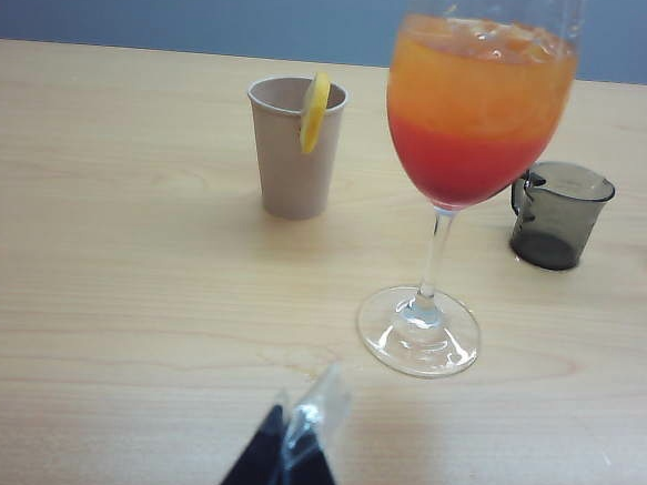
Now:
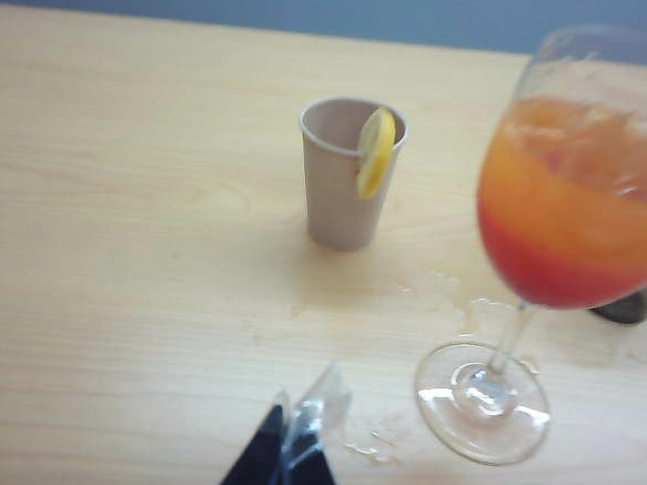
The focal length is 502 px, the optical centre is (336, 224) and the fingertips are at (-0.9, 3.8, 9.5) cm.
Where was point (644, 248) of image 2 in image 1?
[531, 113]
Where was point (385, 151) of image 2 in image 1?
[320, 102]
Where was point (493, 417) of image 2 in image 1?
[428, 339]
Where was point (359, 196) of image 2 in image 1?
[302, 151]
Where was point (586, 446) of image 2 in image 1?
[515, 362]
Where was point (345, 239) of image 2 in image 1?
[296, 204]
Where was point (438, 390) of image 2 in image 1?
[379, 321]
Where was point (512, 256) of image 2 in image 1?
[419, 150]
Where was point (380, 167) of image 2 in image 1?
[316, 116]
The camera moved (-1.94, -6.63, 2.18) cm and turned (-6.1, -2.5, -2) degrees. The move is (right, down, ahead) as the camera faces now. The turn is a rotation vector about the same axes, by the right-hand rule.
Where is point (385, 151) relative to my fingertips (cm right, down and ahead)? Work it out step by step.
In image 1: (320, 102)
Lens distortion: small
Without the rotation = (320, 102) rotated by (6.1, 2.5, 2) degrees = (347, 44)
Parallax in y = 44 − 151 = -107 px
Pixels from centre = 44 − 224 = -180 px
Depth = (focal length × move down − pixels from centre × move ahead) ÷ parallax = (502 × (-6.63) − (-180) × 2.18) ÷ (-107) = (-3328.26 − (-392.4)) ÷ (-107) = -2935.86 ÷ (-107) = 27.4 cm
Right of the camera = (x − centre x) × depth ÷ focal length = (385 − 336) × 27.4 ÷ 502 = 2.7 cm
Down from the camera = (y − centre y) × depth ÷ focal length = (151 − 224) × 27.4 ÷ 502 = -4.0 cm
Offset = (right, down, depth) − fingertips = (2.7, -4.0, 27.4) − (-0.9, 3.8, 9.5) = (3.6, -7.8, 17.9) cm
Between the fingers? no
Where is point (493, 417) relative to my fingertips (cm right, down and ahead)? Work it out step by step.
In image 1: (428, 339)
Lens distortion: small
Without the rotation = (428, 339) rotated by (6.1, 2.5, 2) degrees = (446, 288)
Parallax in y = 288 − 417 = -129 px
Pixels from centre = 288 − 224 = 64 px
Depth = (focal length × move down − pixels from centre × move ahead) ÷ parallax = (502 × (-6.63) − 64 × 2.18) ÷ (-129) = (-3328.26 − 139.52) ÷ (-129) = -3467.78 ÷ (-129) = 26.9 cm
Right of the camera = (x − centre x) × depth ÷ focal length = (493 − 336) × 26.9 ÷ 502 = 8.4 cm
Down from the camera = (y − centre y) × depth ÷ focal length = (417 − 224) × 26.9 ÷ 502 = 10.3 cm
Offset = (right, down, depth) − fingertips = (8.4, 10.3, 26.9) − (-0.9, 3.8, 9.5) = (9.3, 6.5, 17.4) cm
Between the fingers? no
